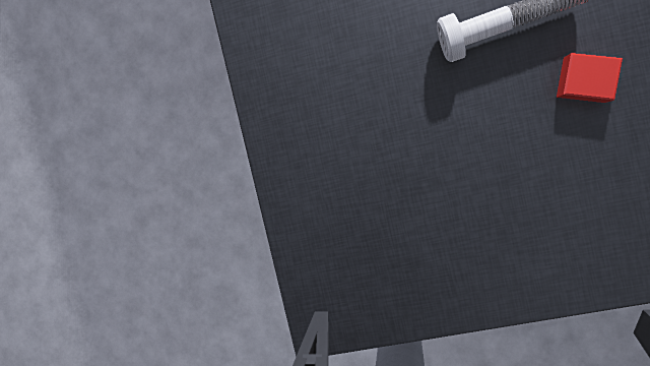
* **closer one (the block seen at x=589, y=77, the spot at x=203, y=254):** The block seen at x=589, y=77.
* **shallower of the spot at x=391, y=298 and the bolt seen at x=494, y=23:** The bolt seen at x=494, y=23.
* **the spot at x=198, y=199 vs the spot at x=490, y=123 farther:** The spot at x=198, y=199.
